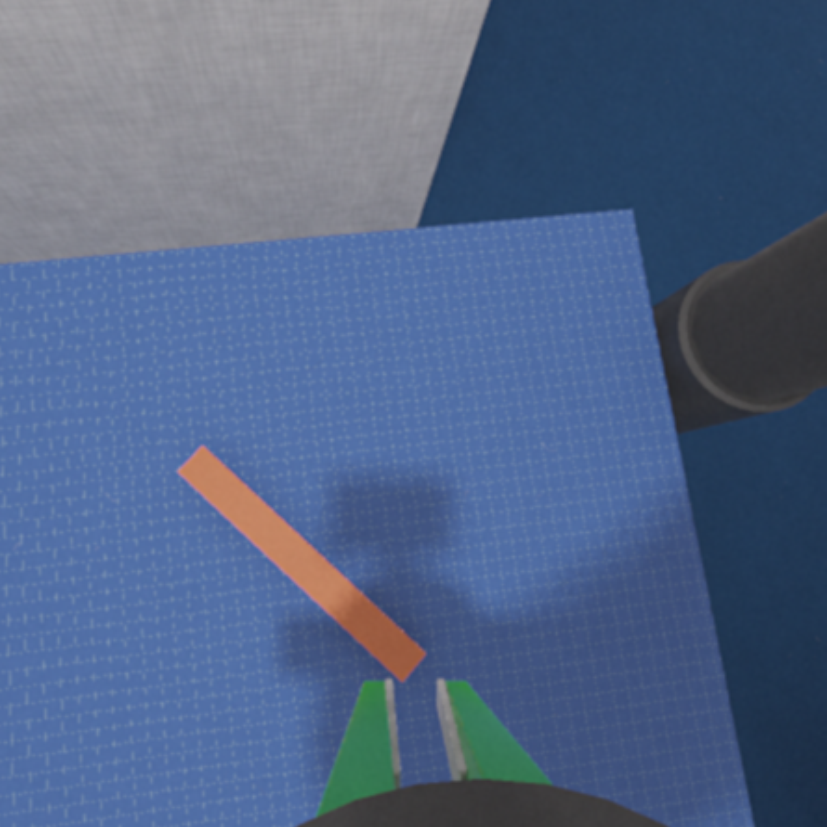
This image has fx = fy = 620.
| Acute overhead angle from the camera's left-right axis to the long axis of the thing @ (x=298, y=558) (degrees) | 41° |
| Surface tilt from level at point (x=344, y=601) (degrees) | 0° |
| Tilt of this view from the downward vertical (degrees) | 13° |
